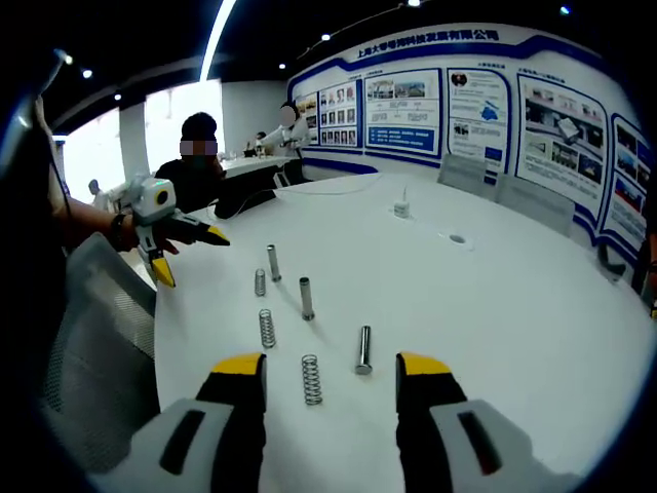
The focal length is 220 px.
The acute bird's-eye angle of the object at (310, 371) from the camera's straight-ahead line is 8 deg.
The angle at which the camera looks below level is 29 deg.
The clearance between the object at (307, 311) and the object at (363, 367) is 6 cm.
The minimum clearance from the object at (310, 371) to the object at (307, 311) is 5 cm.
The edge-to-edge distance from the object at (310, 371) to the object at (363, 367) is 4 cm.
